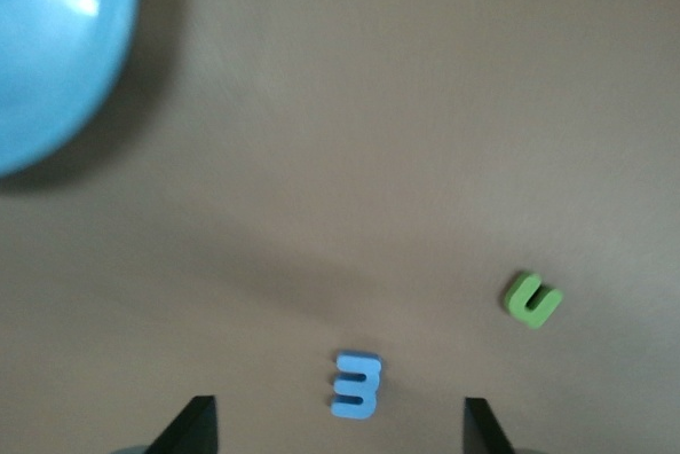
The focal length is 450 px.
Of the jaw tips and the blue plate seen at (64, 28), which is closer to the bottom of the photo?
The jaw tips are closer to the bottom edge than the blue plate seen at (64, 28).
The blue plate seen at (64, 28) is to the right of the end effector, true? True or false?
False
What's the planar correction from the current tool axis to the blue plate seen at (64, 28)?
The alignment correction needed for the blue plate seen at (64, 28) in the end effector's frame is 12.9 centimeters to the left and 16.3 centimeters up.
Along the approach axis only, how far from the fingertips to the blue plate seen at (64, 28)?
Along the tool axis, the blue plate seen at (64, 28) sits beyond the tool tip by 5.2 centimeters.
